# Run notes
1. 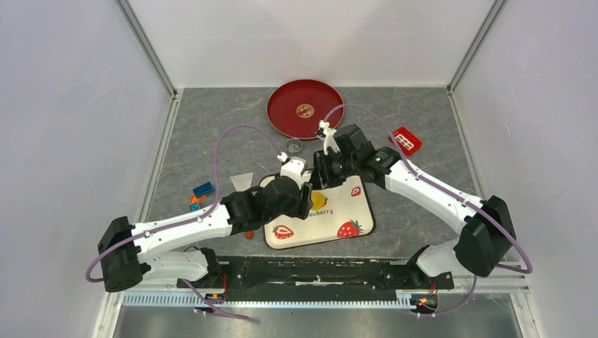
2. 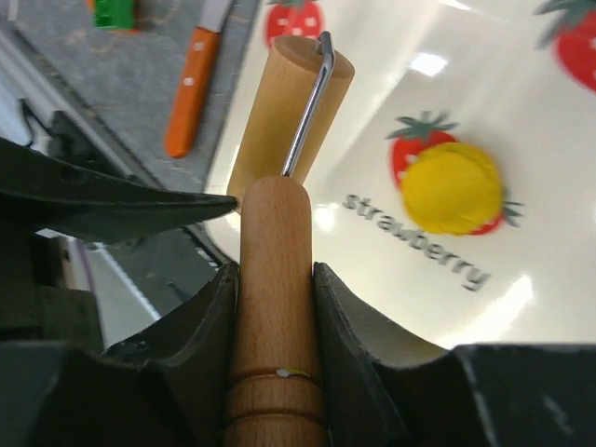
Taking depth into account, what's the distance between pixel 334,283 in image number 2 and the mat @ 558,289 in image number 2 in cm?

19.3 centimetres

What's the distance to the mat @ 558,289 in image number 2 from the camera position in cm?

24.5 centimetres

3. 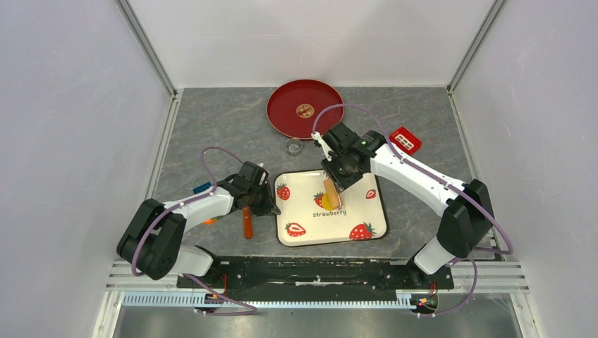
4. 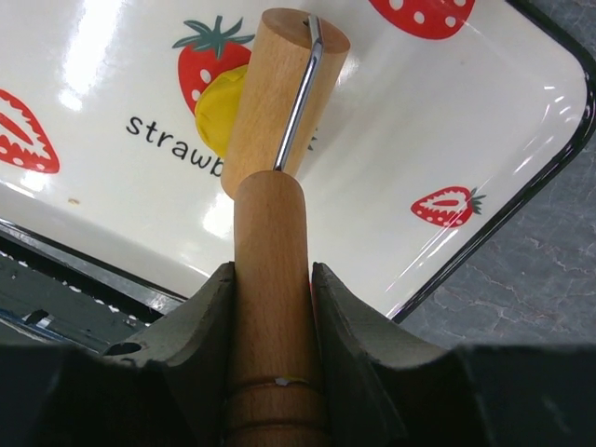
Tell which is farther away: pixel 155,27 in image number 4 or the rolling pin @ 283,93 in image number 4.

pixel 155,27 in image number 4

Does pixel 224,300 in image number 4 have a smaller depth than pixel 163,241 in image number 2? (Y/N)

Y

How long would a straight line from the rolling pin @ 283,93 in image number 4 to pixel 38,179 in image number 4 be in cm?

18.3 centimetres

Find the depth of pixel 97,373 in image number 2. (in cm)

3.6 centimetres

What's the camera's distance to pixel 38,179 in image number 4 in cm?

25.4 centimetres

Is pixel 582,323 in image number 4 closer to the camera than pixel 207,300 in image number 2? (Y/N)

N

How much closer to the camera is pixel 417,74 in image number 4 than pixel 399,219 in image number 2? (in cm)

6.1 centimetres

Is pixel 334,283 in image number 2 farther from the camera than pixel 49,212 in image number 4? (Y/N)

N

